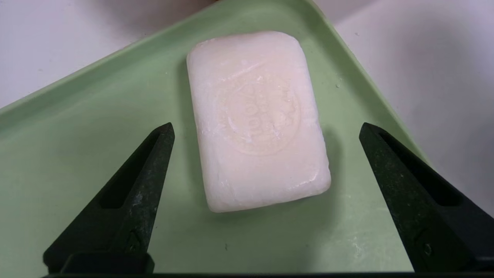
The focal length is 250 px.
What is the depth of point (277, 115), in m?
0.12
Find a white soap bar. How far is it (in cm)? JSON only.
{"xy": [256, 119], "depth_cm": 11.6}
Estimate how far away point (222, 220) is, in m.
0.13
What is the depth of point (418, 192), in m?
0.08
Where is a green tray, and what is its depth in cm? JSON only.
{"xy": [77, 154], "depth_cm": 13.6}
